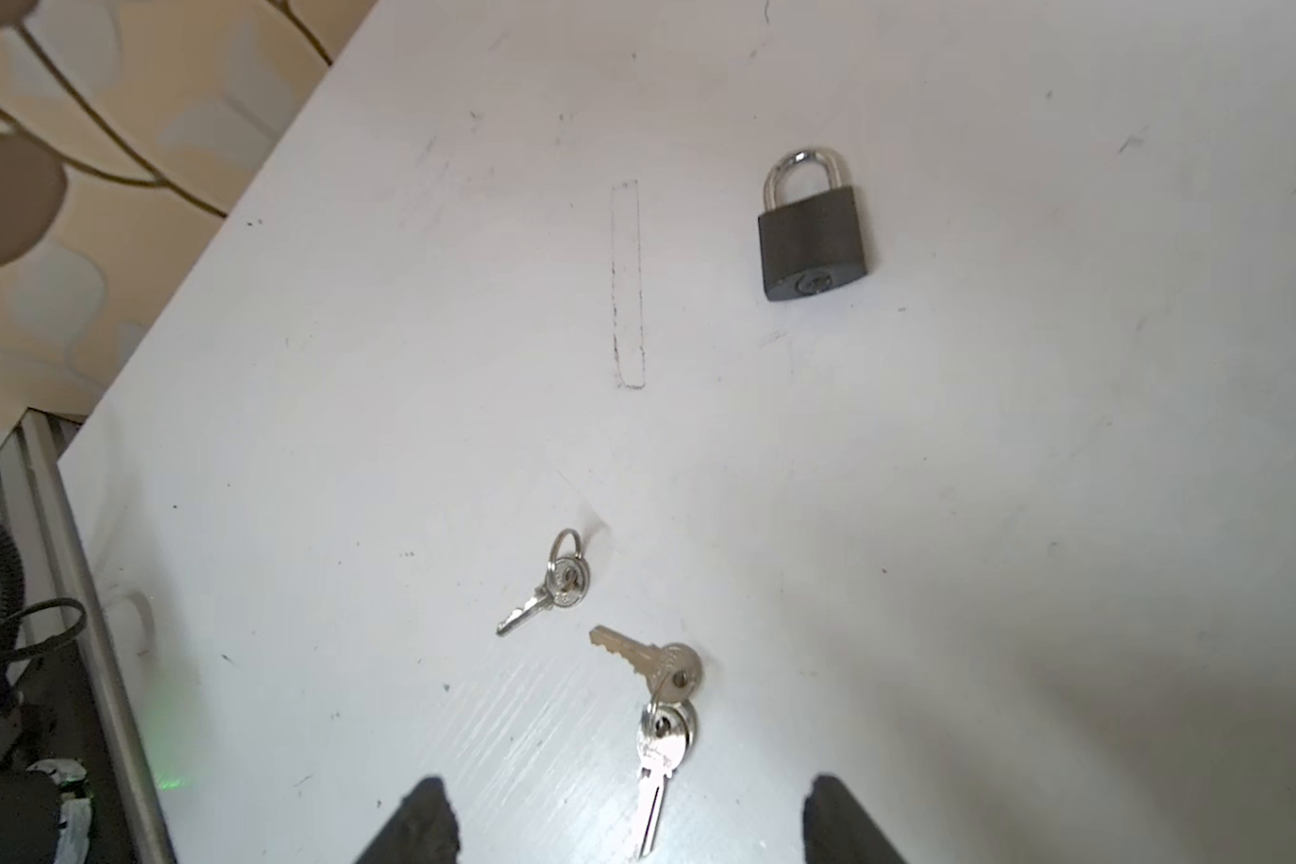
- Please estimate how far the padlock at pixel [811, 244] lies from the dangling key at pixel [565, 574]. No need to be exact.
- 13 cm.
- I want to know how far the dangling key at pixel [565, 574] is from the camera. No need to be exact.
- 22 cm.
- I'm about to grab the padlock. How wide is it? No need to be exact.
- 3 cm.
